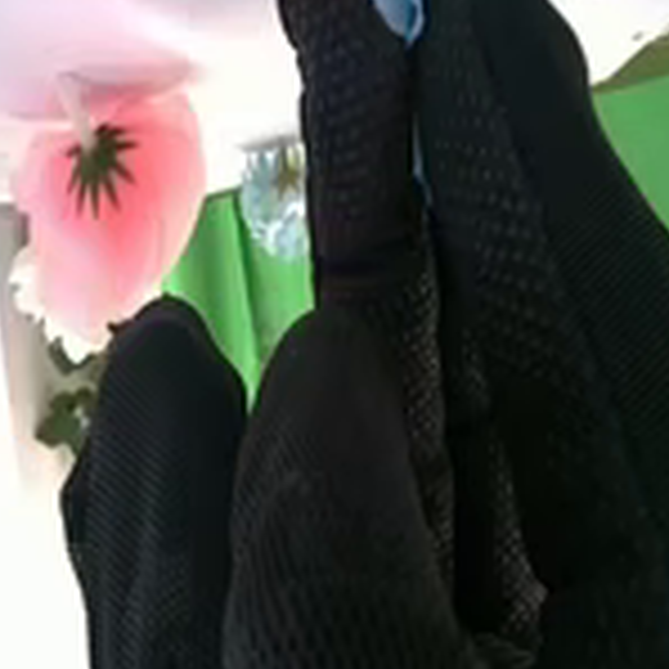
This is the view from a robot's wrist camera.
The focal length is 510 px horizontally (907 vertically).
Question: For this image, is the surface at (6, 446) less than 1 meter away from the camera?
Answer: No

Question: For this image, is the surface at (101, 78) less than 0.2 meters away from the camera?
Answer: Yes

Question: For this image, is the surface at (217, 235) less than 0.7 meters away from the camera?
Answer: No

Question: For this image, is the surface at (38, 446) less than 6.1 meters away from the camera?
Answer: Yes

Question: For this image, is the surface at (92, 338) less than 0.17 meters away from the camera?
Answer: Yes

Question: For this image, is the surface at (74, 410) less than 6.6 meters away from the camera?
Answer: Yes

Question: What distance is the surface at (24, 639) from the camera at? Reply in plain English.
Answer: Approximately 2.71 meters.

